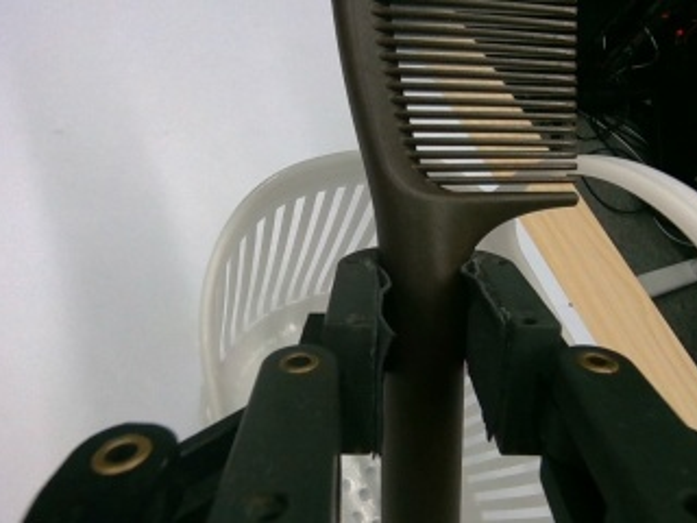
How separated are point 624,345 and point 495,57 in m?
0.245

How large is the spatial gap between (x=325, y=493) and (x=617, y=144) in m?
1.784

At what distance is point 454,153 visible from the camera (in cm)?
8.0

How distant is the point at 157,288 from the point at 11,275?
0.163 feet

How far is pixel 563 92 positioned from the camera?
0.081 metres

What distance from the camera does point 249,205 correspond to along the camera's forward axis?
118 mm

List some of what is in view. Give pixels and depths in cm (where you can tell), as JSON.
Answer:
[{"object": "white slotted basket", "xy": [260, 262]}, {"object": "dark brown comb", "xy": [417, 234], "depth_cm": 8.1}]

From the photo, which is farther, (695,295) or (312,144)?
(695,295)

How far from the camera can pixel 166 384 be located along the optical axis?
0.179 metres

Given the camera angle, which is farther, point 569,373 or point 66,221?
point 66,221

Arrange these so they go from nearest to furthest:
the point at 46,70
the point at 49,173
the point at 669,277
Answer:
the point at 49,173
the point at 46,70
the point at 669,277

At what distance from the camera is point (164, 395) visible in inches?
6.97

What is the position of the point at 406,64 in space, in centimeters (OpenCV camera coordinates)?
(1.0, -3.4, 8.0)

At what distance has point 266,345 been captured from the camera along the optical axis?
19.0cm

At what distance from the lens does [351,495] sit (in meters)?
0.172

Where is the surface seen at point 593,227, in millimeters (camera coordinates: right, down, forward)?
(174, -24, 323)

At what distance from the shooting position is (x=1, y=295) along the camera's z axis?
17.9 centimetres

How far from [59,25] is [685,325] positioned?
1453 mm
